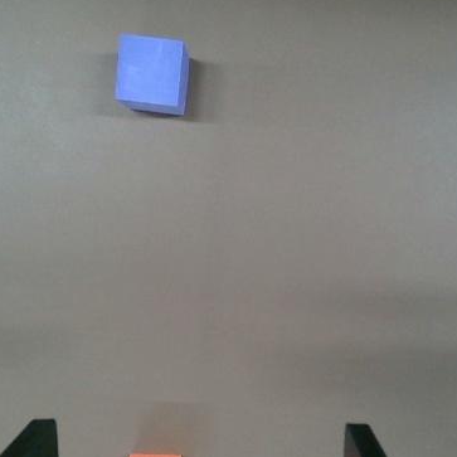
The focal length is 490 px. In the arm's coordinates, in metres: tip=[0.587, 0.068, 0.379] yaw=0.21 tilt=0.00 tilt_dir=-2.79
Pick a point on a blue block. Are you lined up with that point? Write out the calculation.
Blue block: pixel (151, 63)
Where the gripper would land: (225, 268)
Error right in the image ≈ -0.065 m
Error up in the image ≈ 0.205 m
Image right, in the arm's axes = (cos(yaw), sin(yaw)) = (cos(0.21), sin(0.21)) = (0.978, 0.208)
Image up, in the arm's axes = (-sin(yaw), cos(yaw)) = (-0.208, 0.978)
Move = error right × image right + error up × image up = -0.065 × (0.978, 0.208) + 0.205 × (-0.208, 0.978) = (-0.106, 0.187) m
Goal = tip + move = (0.587, 0.068) + (-0.106, 0.187) = (0.481, 0.255) m
Length of the move = √((-0.106)² + 0.187²) = 0.215 m
Lined up (within 0.02 m)? 0.215 ≥ 0.02, so no
